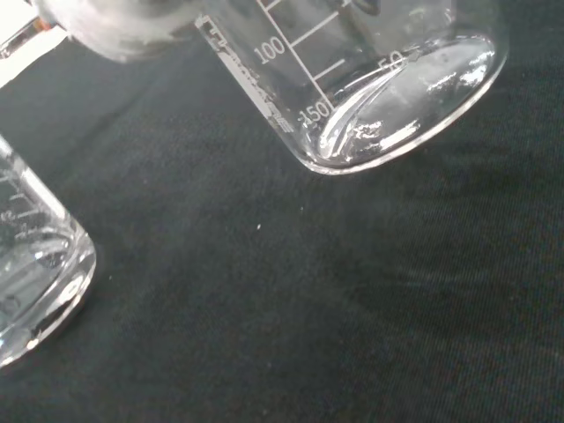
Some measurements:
depth difference (point (67,102) farther than point (251,216)) = 20.0cm
point (500,397) z distance from camera = 10.4cm
depth to point (541,324) = 11.2cm
point (463,158) camera depth = 16.2cm
point (489,371) distance from viewpoint = 10.9cm
